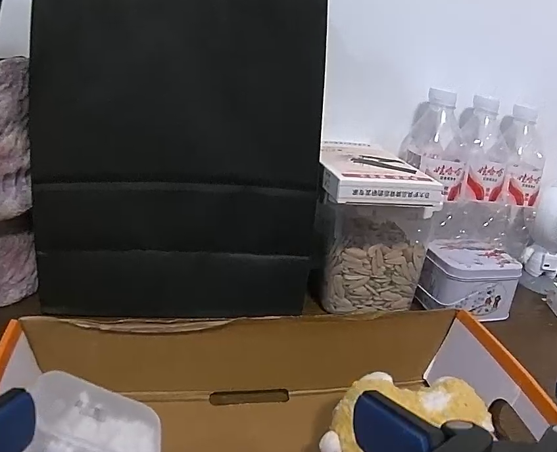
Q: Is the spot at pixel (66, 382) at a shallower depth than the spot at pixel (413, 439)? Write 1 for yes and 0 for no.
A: 0
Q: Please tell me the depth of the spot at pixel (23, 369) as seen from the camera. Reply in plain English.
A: The spot at pixel (23, 369) sits 11 inches from the camera.
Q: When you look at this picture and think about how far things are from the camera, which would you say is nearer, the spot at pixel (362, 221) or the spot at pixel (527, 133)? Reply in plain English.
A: Comparing how far the spot at pixel (362, 221) and the spot at pixel (527, 133) are from the camera, the nearer is the spot at pixel (362, 221).
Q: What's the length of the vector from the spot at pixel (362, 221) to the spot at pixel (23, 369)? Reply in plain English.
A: The spot at pixel (362, 221) and the spot at pixel (23, 369) are 12 inches apart.
